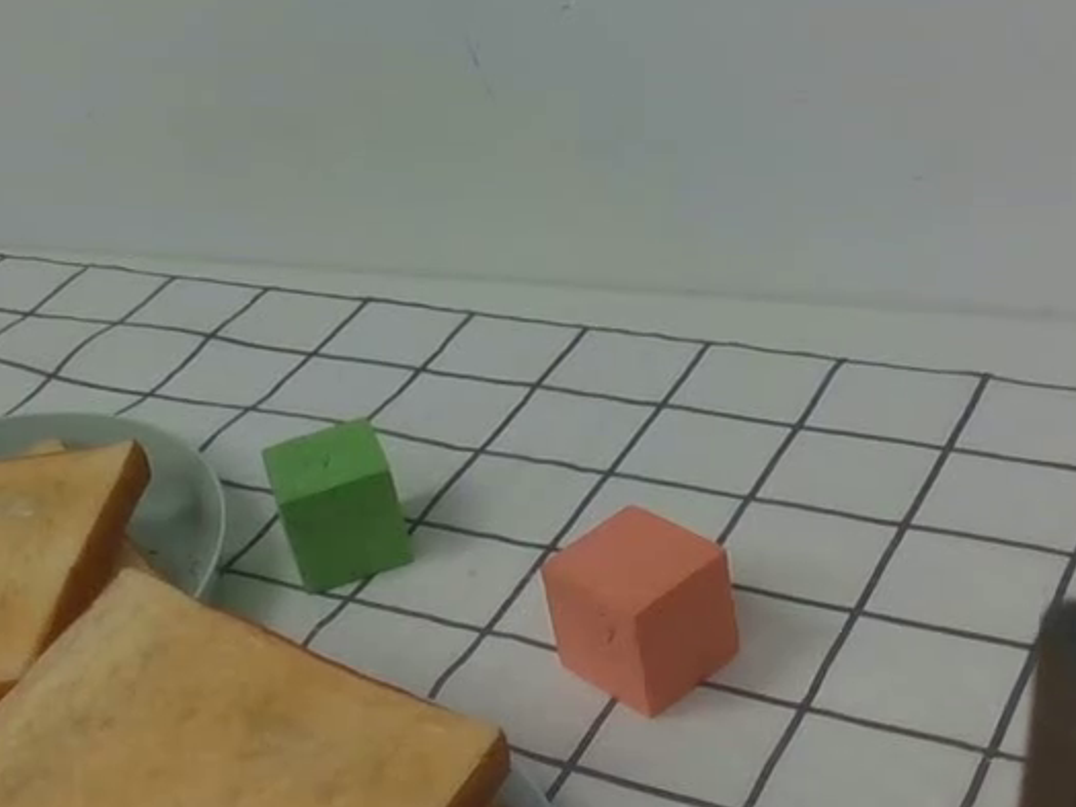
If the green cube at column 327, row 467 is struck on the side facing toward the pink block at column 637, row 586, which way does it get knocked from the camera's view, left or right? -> left
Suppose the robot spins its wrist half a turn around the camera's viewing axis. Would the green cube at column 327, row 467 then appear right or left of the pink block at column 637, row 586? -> right
